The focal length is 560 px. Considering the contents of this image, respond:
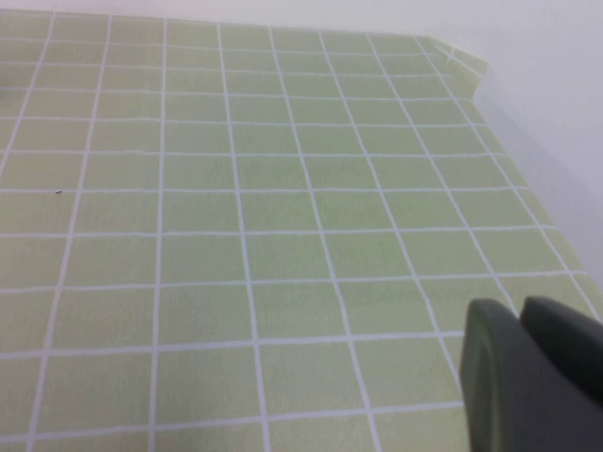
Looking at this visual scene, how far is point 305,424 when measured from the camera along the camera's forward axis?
251 mm

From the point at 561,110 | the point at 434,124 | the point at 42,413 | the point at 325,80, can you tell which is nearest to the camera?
the point at 42,413

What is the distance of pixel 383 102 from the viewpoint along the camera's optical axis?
470mm

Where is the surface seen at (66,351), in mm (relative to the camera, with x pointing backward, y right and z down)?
(-264, -105, 55)

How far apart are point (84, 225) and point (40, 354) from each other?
88 mm

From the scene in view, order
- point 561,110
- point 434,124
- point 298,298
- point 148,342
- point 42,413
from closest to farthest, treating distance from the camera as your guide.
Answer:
point 42,413, point 148,342, point 298,298, point 434,124, point 561,110

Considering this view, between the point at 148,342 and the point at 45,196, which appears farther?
the point at 45,196

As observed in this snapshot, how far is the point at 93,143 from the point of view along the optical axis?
0.38 meters

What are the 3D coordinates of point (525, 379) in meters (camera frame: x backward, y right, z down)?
(-0.083, 0.034, 0.022)

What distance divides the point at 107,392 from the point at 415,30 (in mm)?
471

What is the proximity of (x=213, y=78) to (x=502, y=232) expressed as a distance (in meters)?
0.26

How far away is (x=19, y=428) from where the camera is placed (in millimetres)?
235

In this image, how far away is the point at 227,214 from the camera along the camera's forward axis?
347 mm

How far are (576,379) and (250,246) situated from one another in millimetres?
255

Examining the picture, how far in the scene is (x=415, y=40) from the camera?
0.57 metres

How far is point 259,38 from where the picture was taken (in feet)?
1.75

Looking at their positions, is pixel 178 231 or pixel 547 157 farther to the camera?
pixel 547 157

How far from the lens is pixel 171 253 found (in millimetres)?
317

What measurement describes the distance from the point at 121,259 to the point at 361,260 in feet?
0.44

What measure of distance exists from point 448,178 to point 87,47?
12.43 inches

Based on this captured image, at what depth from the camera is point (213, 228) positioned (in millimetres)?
336

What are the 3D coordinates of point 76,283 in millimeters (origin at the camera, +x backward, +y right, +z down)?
(-294, -112, 27)

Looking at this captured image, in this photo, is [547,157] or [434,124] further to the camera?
[547,157]
